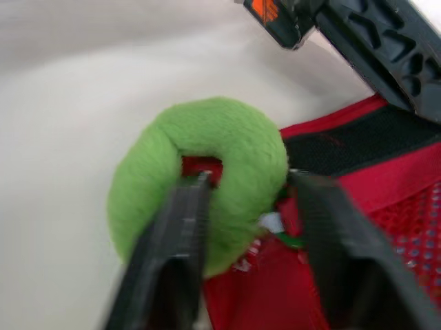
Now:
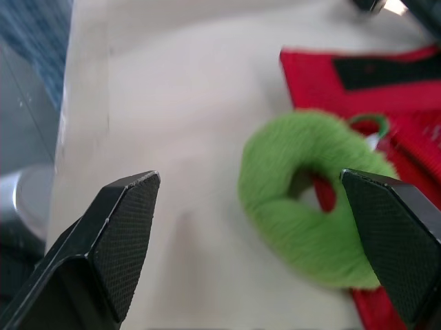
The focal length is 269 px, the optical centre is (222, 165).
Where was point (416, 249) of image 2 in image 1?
on the gripper
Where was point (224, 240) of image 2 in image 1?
out of view
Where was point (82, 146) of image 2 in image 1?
out of view
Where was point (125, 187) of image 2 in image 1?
on the gripper
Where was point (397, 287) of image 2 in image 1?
on the gripper
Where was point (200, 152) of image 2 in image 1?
[67, 261]
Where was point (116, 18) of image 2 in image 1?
out of view
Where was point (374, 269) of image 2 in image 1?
on the gripper
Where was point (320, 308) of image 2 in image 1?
out of view
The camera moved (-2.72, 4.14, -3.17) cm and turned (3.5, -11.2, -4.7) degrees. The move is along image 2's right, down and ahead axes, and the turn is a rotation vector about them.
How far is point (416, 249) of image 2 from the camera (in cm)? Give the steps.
Same point in image 1: it moves with the camera, so can't triangulate
Depth ≈ 6.2 cm
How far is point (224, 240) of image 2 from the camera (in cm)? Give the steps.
Same point in image 1: out of view, so can't triangulate
Depth ≈ 10.7 cm
